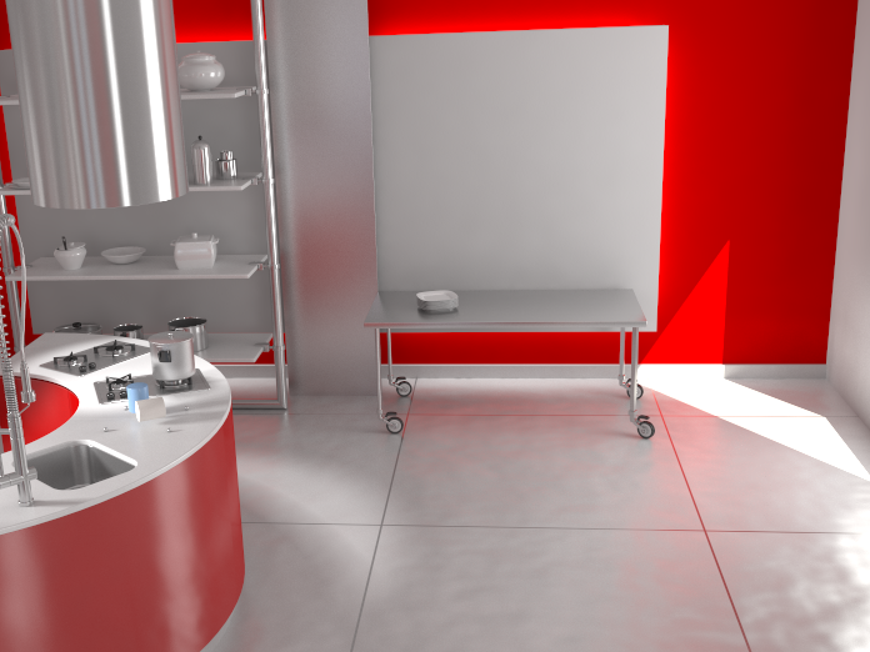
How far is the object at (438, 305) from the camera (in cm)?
643.8
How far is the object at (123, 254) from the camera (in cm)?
681.2
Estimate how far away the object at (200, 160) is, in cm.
633.7
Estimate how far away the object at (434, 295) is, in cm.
642.9
